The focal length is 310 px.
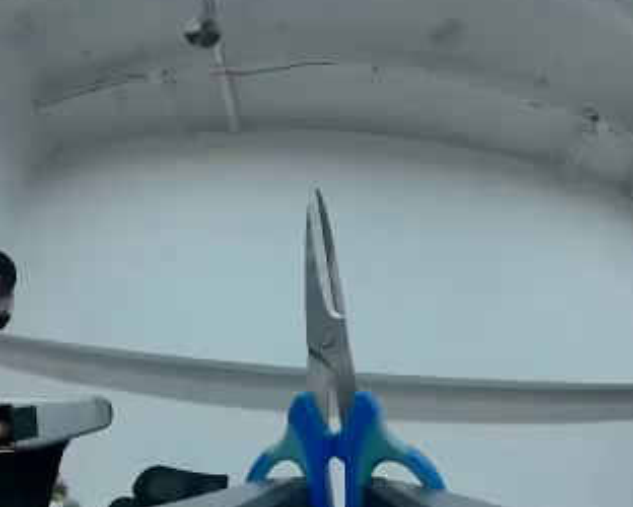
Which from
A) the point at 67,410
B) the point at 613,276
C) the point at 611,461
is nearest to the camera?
the point at 67,410

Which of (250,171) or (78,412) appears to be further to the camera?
(250,171)

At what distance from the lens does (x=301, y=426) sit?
9.6 centimetres

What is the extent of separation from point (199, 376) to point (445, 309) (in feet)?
3.65

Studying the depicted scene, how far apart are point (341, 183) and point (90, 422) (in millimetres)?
1661

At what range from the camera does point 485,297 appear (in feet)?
4.08

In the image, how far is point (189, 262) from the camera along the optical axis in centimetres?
142.5

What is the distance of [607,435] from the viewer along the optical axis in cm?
93.1

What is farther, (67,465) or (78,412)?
(67,465)

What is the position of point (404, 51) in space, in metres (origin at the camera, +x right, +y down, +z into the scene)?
(0.503, -1.254, 1.760)

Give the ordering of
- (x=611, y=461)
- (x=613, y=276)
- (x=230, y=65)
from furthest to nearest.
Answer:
(x=230, y=65) → (x=613, y=276) → (x=611, y=461)

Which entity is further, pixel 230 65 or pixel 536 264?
pixel 230 65

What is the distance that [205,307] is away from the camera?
1265mm

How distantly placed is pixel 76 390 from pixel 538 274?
2.38m

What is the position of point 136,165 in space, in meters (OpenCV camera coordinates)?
(-1.201, -0.637, 1.986)

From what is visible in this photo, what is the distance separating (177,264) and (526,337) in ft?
5.33

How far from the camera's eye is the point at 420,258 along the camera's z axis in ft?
4.54

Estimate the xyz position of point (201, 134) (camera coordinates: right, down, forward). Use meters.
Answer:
(-0.794, -0.849, 2.135)

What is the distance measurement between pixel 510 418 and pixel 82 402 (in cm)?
147.0

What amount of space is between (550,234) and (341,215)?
3.895ft

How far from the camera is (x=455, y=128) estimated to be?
75.69 inches

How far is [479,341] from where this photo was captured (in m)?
1.11

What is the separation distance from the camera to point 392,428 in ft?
3.49
